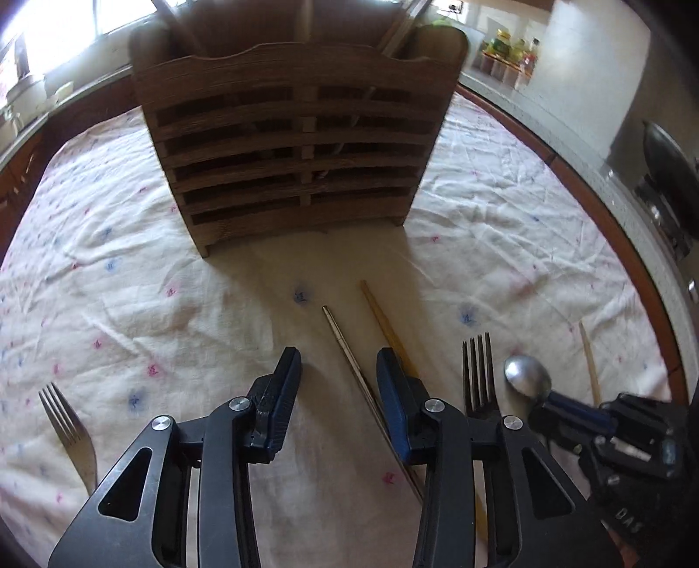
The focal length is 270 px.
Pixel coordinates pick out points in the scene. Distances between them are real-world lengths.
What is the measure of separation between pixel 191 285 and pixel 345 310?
0.294 ft

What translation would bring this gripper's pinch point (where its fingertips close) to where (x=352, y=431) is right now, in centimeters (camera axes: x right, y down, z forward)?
(0.8, 3.1, -2.0)

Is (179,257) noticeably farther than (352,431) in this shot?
Yes

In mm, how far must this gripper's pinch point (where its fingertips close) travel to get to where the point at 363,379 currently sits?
18

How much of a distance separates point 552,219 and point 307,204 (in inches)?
10.65

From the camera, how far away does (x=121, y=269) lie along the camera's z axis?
13.9 centimetres

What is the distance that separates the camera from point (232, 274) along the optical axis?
147mm

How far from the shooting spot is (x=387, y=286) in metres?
0.15

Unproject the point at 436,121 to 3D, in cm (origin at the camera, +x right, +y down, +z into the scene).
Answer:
(5.3, -8.8, 11.7)

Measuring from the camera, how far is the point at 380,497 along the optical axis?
94 millimetres

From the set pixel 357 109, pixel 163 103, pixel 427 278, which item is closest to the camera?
pixel 163 103

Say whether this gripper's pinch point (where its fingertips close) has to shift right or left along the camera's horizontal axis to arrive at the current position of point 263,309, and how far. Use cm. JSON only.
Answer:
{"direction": "left", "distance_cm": 3.8}

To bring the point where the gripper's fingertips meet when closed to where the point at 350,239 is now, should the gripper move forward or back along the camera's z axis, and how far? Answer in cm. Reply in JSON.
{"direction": "forward", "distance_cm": 4.0}

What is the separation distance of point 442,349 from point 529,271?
0.376ft

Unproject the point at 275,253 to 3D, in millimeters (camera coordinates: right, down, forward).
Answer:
(-36, -20, 158)

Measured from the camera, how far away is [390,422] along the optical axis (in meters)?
0.09

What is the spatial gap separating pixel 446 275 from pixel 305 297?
0.296 feet

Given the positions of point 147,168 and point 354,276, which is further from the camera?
point 147,168

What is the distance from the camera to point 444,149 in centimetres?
26.1

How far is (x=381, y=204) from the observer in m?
0.16

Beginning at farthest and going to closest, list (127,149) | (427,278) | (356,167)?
(127,149) → (427,278) → (356,167)

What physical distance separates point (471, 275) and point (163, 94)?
0.20 meters

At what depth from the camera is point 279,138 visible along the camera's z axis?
10.7 cm

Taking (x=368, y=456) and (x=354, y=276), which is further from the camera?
(x=354, y=276)

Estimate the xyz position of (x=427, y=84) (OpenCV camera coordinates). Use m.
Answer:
(0.043, -0.096, 0.096)

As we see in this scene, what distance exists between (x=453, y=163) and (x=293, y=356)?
0.831 ft

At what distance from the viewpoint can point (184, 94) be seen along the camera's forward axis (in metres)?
0.07
